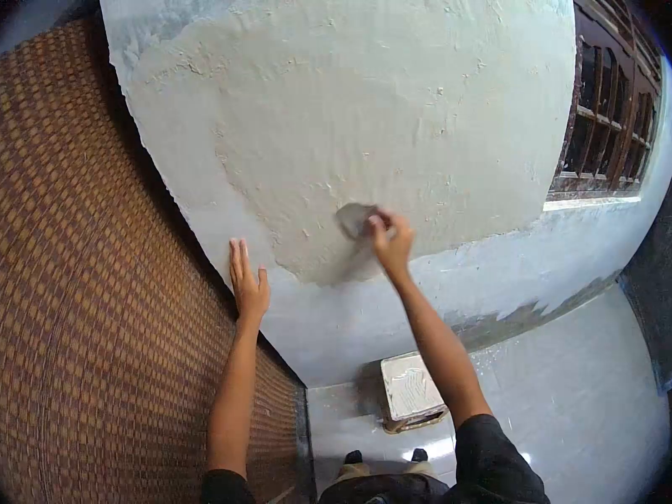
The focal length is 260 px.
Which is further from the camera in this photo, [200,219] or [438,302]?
[438,302]

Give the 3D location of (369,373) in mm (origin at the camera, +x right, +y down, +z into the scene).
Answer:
(183, 642, 1258)

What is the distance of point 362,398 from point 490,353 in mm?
943

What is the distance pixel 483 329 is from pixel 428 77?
4.148ft

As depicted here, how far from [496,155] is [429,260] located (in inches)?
13.18

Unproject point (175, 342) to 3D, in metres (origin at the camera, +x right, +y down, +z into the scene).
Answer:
(-0.381, 0.217, 0.501)

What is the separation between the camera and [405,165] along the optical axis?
1.508ft

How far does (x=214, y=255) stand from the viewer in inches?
21.96

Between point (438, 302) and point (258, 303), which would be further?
point (438, 302)

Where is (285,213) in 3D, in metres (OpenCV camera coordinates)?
(-0.100, -0.078, 0.504)

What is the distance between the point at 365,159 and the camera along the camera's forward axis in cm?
44.2

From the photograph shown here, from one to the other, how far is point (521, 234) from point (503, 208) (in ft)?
0.561

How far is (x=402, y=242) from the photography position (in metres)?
0.483

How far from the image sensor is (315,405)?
1340mm

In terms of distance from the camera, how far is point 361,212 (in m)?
0.524

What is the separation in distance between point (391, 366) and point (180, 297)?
0.875 m

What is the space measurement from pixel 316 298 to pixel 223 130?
0.526 meters

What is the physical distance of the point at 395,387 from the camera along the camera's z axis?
97.7 cm

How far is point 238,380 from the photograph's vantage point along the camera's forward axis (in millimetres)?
380

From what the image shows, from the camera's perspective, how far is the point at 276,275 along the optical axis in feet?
2.096
